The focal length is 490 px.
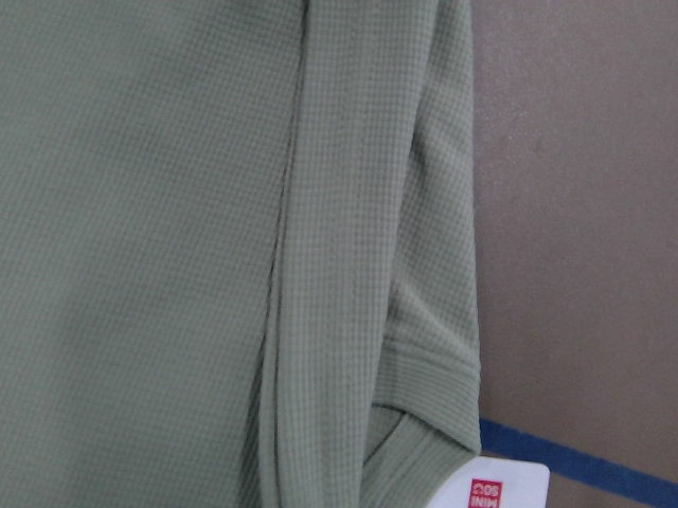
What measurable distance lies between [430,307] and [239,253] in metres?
0.06

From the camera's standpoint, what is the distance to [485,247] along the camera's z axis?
0.17 meters

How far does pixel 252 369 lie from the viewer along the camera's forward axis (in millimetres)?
152

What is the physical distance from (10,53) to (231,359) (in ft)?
0.39

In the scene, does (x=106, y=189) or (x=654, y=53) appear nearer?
(x=106, y=189)

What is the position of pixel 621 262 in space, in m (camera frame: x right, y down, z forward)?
(0.098, 0.004, 0.171)

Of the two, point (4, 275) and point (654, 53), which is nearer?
point (4, 275)

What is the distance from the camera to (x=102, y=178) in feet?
0.51

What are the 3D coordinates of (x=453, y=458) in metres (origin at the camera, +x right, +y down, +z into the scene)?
(0.036, 0.065, 0.155)

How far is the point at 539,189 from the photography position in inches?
6.67

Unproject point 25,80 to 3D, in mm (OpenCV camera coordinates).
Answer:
(-99, -54, 154)

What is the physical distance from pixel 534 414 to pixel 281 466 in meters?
0.09

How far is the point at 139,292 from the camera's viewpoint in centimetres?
15.2

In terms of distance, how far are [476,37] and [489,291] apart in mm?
90

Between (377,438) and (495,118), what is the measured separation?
114mm

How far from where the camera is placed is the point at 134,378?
5.87 inches

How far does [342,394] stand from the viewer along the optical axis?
0.15 metres

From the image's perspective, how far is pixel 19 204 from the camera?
15.0 centimetres

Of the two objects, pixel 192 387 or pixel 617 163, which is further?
pixel 617 163

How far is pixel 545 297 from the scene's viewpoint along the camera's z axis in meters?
0.17
